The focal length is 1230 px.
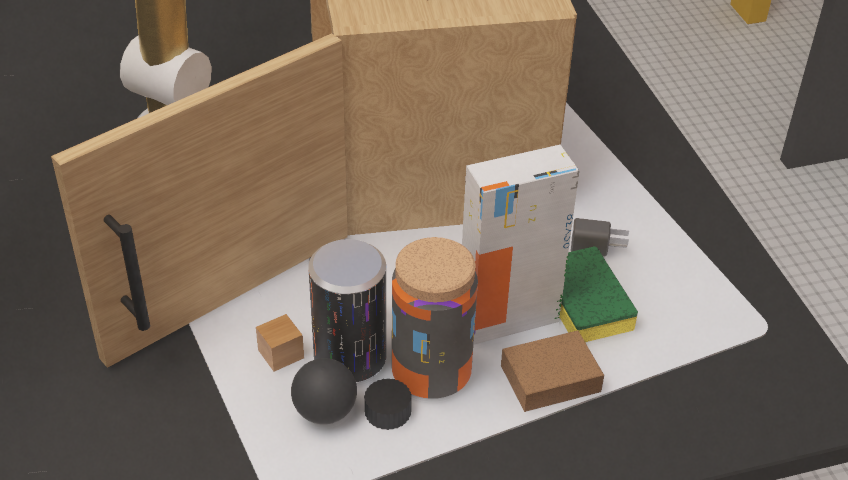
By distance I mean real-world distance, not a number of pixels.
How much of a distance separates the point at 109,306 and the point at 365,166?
28.0cm

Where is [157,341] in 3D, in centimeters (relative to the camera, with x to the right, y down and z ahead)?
(-24.7, 9.4, 113.8)

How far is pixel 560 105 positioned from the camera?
1.18 m

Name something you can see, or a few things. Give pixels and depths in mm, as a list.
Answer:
- cap (387, 404): 1059 mm
- box (551, 370): 1085 mm

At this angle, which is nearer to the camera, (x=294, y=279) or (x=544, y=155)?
(x=544, y=155)

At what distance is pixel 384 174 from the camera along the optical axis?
1199mm

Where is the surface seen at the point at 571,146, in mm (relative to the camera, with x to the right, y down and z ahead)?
(163, -103, 1359)

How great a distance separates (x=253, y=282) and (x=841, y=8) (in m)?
1.70

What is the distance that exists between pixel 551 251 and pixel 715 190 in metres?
0.30

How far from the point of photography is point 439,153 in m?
1.19

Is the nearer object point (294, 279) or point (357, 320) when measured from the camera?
point (357, 320)

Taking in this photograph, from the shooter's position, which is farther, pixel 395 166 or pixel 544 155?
pixel 395 166

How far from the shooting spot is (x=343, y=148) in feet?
3.81

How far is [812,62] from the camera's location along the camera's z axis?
2.56 m

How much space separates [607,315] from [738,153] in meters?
1.75

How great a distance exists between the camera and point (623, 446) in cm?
105.9

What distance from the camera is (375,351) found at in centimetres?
108.3

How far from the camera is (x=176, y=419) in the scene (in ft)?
3.51
